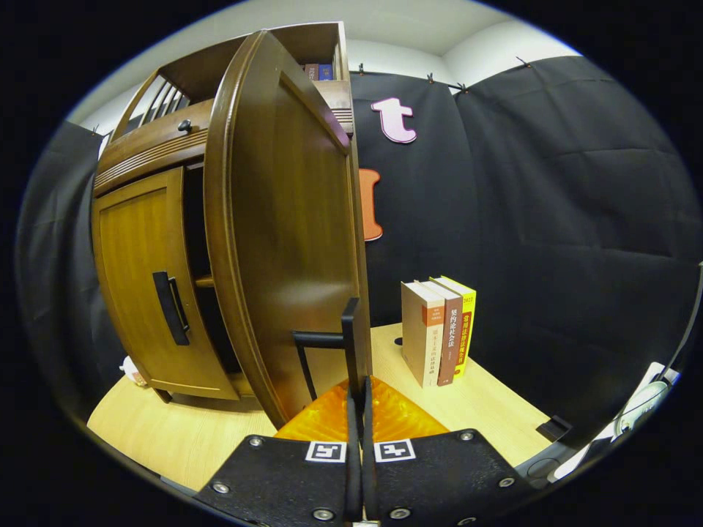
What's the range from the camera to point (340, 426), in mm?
80 millimetres

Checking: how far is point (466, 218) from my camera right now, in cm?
102.0 centimetres

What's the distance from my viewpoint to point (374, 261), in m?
0.977 metres

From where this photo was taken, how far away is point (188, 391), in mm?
387 millimetres

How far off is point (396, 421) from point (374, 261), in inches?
35.6 inches

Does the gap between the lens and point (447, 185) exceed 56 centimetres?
yep

